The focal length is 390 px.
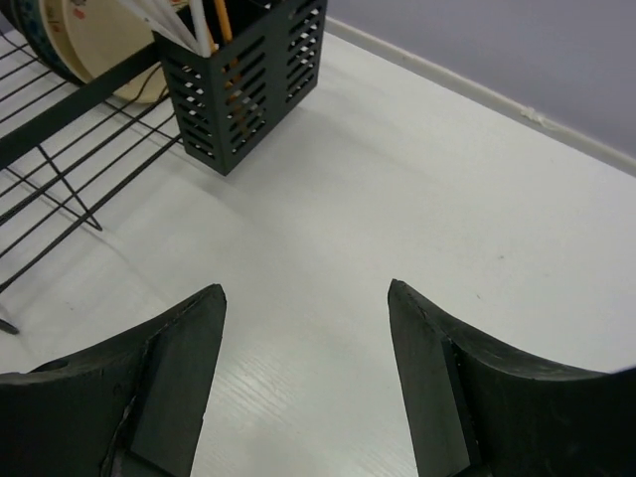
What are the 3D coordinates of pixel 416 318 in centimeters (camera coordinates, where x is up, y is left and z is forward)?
(-2.1, -2.7, 10.8)

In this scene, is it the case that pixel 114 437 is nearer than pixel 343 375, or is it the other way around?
pixel 114 437

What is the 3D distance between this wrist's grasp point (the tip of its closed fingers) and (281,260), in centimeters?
21.2

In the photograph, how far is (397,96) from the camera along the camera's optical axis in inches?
18.89

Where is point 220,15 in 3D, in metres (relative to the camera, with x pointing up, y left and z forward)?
(0.135, 0.060, 0.232)

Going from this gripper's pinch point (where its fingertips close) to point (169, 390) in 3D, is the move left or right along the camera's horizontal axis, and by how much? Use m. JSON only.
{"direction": "left", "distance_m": 0.031}

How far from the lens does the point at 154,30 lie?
25.0 centimetres

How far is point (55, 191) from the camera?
1.242 ft

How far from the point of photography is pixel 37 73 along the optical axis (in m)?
0.450

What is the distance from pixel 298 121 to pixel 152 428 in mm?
405

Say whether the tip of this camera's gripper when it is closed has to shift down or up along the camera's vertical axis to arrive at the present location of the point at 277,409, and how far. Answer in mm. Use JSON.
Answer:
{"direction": "down", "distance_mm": 109}

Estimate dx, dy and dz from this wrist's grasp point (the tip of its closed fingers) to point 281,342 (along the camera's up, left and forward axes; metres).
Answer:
(-0.064, 0.026, 0.173)

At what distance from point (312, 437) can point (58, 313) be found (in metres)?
0.231

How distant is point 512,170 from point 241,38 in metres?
0.320

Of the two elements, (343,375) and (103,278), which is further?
(103,278)

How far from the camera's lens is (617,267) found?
0.377 m

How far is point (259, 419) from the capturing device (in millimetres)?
292

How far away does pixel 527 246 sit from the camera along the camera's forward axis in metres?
0.383

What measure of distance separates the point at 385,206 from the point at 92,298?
0.280 m

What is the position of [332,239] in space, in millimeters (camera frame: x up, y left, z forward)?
(1, -12, 373)

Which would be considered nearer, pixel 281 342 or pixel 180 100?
pixel 180 100

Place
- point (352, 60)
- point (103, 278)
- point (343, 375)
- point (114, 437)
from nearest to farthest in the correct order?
point (114, 437)
point (343, 375)
point (103, 278)
point (352, 60)

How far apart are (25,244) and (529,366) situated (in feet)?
1.355

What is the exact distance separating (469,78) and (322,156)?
0.250 metres

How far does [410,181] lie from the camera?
414mm

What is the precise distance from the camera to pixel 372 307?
342 millimetres

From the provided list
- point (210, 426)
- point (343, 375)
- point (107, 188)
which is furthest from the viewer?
point (107, 188)
